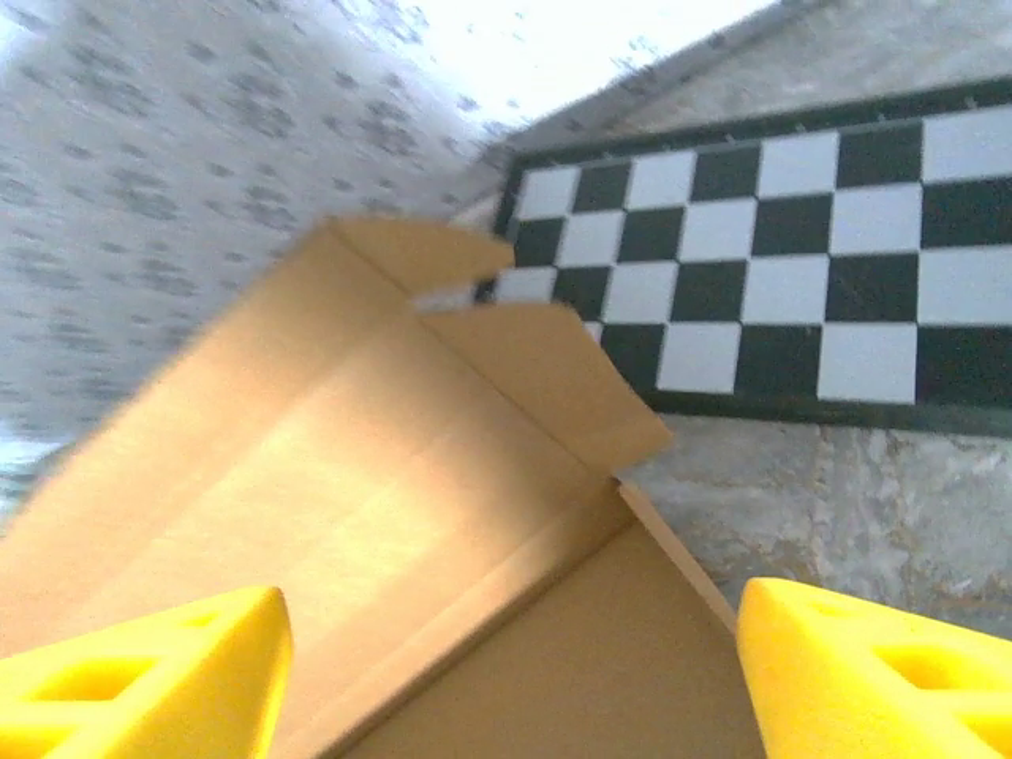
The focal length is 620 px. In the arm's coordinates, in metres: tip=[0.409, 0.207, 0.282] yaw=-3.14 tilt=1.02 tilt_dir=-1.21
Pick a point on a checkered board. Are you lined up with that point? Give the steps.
Checkered board: at (807, 268)
Going straight down, the gripper lands at: (765, 666)
Error right in the image ~ 0.057 m
Error up in the image ~ 0.187 m
Image right, in the arm's axes = (cos(yaw), sin(yaw)) = (cos(-3.14), sin(-3.14)) = (-1.000, -0.002)
Image up, in the arm's axes = (-sin(yaw), cos(yaw)) = (0.002, -1.000)
Move = error right * image right + error up * image up = 0.057 * (-1.000, -0.002) + 0.187 * (0.002, -1.000) = (-0.057, -0.187) m
Goal = tip + move = (0.409, 0.207) + (-0.057, -0.187) = (0.352, 0.020) m
Length of the move = sqrt((-0.057)**2 + (-0.187)**2) = 0.195 m
Lined up (within 0.02 m)? 0.195 >= 0.02, so no
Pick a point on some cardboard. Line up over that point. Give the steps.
Cardboard: at (388, 462)
Going straight down, the gripper lands at: (765, 666)
Error right in the image ~ -0.106 m
Error up in the image ~ 0.072 m
Image right, in the arm's axes = (cos(yaw), sin(yaw)) = (cos(-3.14), sin(-3.14)) = (-1.000, -0.002)
Image up, in the arm's axes = (-sin(yaw), cos(yaw)) = (0.002, -1.000)
Move = error right * image right + error up * image up = -0.106 * (-1.000, -0.002) + 0.072 * (0.002, -1.000) = (0.106, -0.072) m
Goal = tip + move = (0.409, 0.207) + (0.106, -0.072) = (0.515, 0.135) m
Length of the move = sqrt(0.106**2 + (-0.072)**2) = 0.128 m
Lined up before the move (within 0.02 m)? 0.128 >= 0.02, so no
